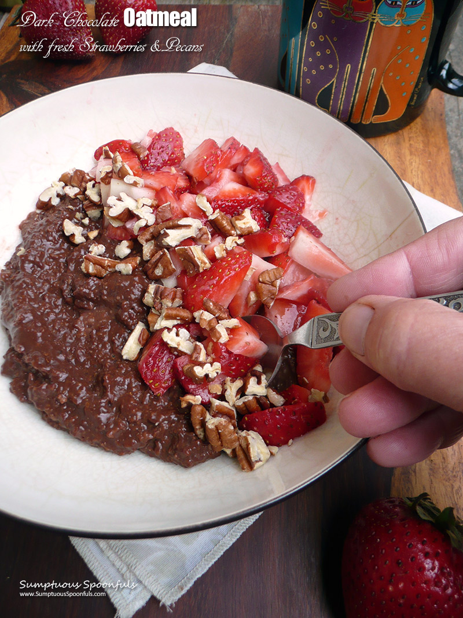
Before I do anything, I need to know how wide the chopped pecan at 251,450 is. In cm, please. No need to be exact. -> 1
How do the pecan piece at 268,285 and the chopped pecan at 251,450 compare, which is closer to the camera? -> chopped pecan
How far from the pecan piece at 268,285 is the chopped strawberry at 313,358? In cm, please. No need to be exact. -> 3
